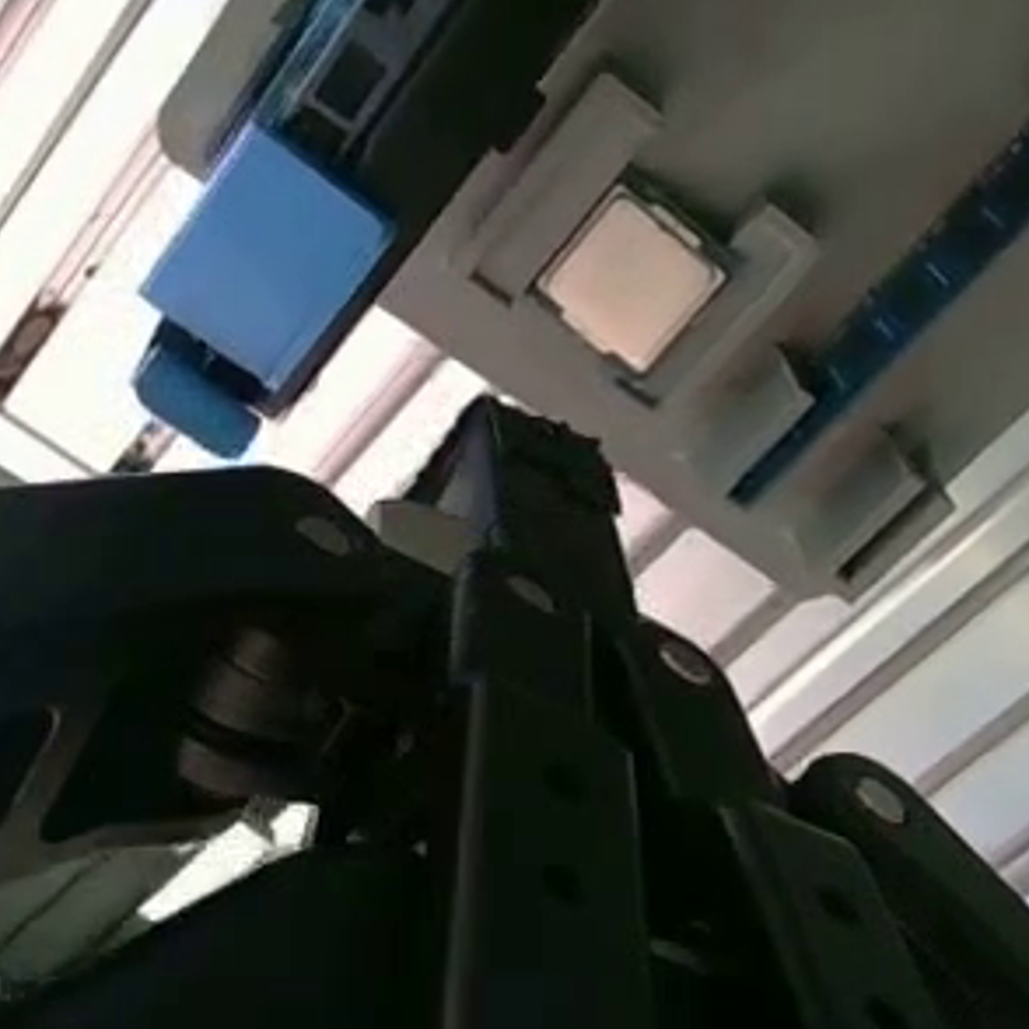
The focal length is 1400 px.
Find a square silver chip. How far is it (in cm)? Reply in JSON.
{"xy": [624, 274], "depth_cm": 31.4}
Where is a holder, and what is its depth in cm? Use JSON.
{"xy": [995, 29], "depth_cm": 29.1}
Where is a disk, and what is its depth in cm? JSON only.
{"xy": [260, 274], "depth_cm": 16.8}
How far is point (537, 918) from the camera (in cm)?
8.0
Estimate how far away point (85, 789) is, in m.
0.102
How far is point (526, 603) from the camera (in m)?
0.119
